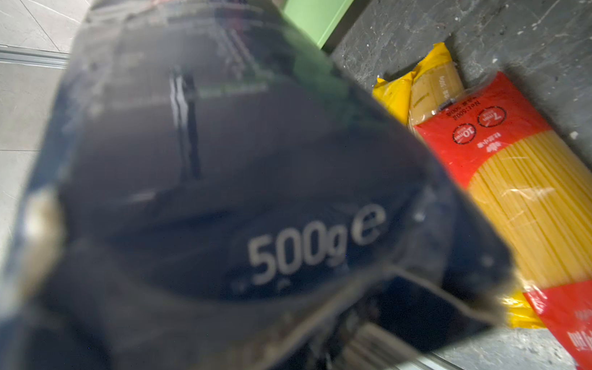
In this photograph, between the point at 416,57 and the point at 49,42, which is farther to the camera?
the point at 49,42

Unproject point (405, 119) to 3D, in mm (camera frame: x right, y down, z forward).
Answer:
(152, -86, 370)

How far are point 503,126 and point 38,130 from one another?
3.600ft

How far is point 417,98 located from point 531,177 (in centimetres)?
15.3

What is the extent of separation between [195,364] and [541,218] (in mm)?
294

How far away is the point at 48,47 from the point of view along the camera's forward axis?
665mm

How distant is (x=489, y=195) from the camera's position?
10.62 inches

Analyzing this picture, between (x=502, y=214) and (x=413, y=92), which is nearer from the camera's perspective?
(x=502, y=214)

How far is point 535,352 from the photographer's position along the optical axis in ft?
0.896

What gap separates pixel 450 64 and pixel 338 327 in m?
0.360

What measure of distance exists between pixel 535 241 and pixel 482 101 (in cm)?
13.4

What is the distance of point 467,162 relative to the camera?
0.286 metres

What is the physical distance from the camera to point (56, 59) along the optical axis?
2.284ft

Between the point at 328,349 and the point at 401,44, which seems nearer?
the point at 328,349

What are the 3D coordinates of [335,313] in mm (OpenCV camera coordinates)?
(10, 31, 64)

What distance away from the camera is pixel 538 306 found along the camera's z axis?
24.0 cm

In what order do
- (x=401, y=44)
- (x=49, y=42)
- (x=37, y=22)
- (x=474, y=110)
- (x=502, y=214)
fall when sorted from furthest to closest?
(x=49, y=42)
(x=37, y=22)
(x=401, y=44)
(x=474, y=110)
(x=502, y=214)

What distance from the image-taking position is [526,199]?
0.812 feet

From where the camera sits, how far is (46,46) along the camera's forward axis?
0.661 metres

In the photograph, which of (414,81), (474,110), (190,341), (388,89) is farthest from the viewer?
(388,89)

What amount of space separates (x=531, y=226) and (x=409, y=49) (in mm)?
275

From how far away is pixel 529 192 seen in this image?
246 millimetres

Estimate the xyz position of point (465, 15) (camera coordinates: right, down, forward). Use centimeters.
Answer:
(20.0, -19.1, 32.6)
